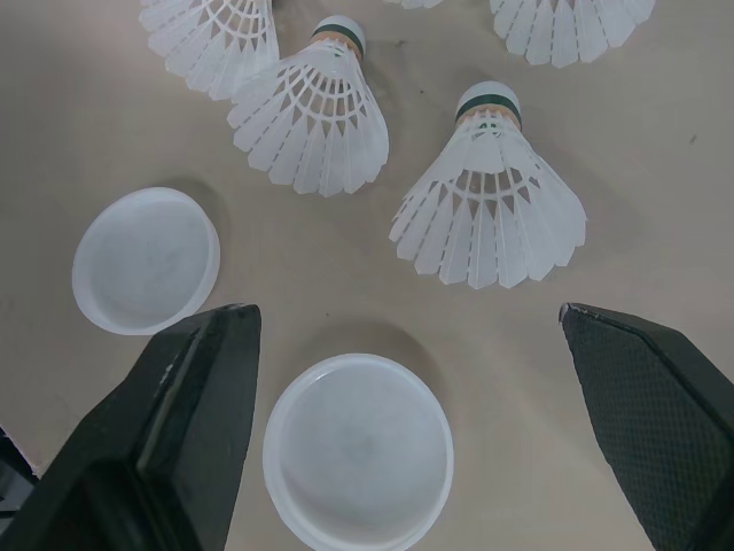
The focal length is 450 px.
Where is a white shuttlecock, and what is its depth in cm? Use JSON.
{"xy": [490, 215], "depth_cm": 16.2}
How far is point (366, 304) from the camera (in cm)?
16.9
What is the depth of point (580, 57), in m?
0.183
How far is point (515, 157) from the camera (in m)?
0.160
